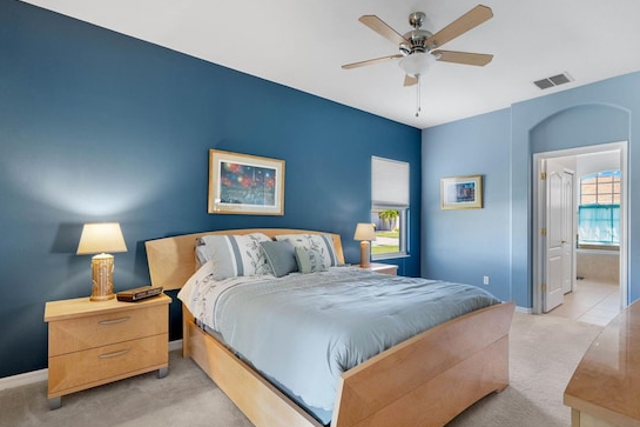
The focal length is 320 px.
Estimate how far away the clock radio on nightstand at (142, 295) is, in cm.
240.7
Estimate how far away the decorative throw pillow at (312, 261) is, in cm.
309.6
